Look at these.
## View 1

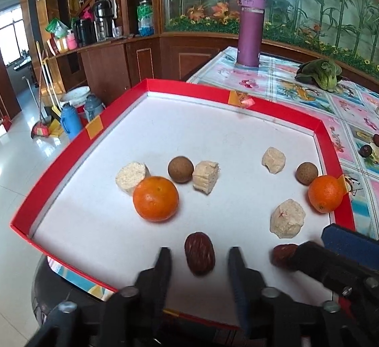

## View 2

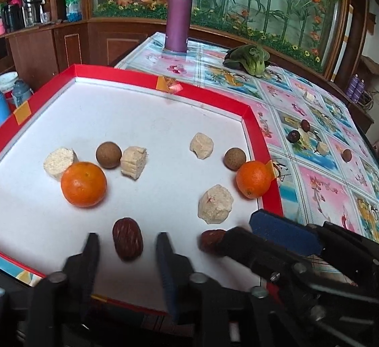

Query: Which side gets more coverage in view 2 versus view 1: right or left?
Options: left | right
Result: right
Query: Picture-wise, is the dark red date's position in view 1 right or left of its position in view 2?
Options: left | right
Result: right
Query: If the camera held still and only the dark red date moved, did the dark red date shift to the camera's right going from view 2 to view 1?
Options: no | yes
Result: yes
